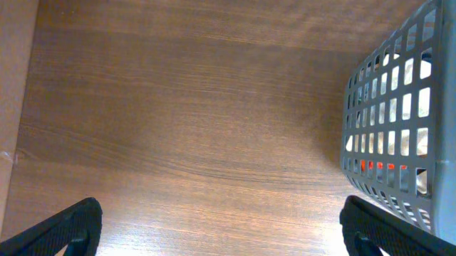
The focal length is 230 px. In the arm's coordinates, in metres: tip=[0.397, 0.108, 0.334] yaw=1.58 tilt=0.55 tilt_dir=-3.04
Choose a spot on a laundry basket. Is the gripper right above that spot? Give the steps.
Laundry basket: pixel (397, 151)
Spot straight below the gripper: (238, 162)
Offset right in the image: about 0.156 m
Offset up in the image: about 0.024 m
Image right, in the arm's axes = (cos(yaw), sin(yaw)) = (cos(1.58), sin(1.58)) = (-0.009, 1.000)
Image up, in the arm's axes = (-sin(yaw), cos(yaw)) = (-1.000, -0.009)
Move = offset right * image right + offset up * image up = 0.156 * (-0.009, 1.000) + 0.024 * (-1.000, -0.009) = (-0.025, 0.156) m
New position = tip + move = (0.397, 0.108) + (-0.025, 0.156) = (0.372, 0.264) m
Length of the move = sqrt((-0.025)^2 + 0.156^2) = 0.158 m
Lined up (within 0.02 m)? 0.158 >= 0.02, so no
